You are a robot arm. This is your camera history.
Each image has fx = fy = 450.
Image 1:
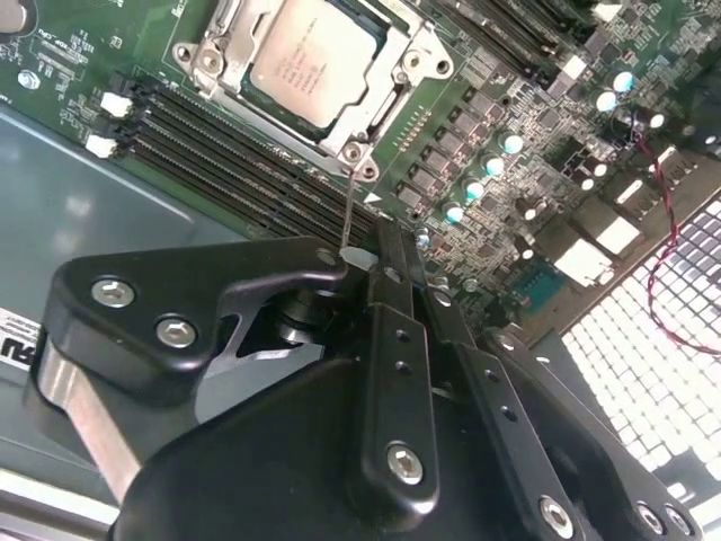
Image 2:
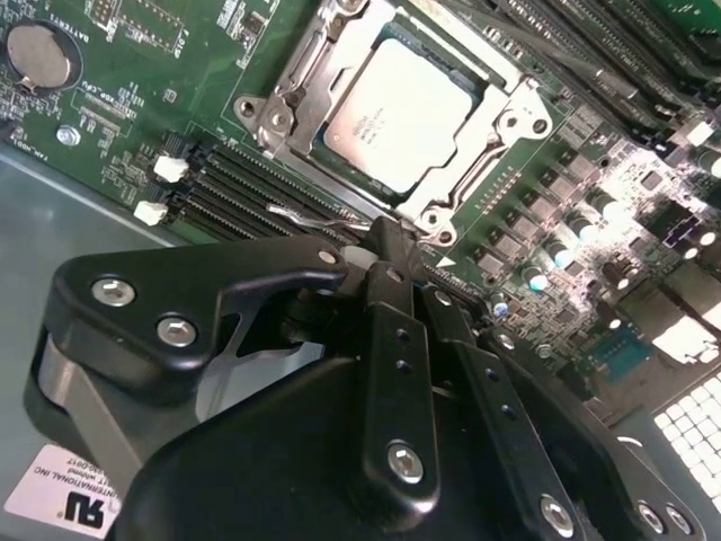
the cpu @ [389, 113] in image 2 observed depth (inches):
6.3
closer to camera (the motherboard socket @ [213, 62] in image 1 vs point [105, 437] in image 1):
point [105, 437] in image 1
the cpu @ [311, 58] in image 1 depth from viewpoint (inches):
7.2
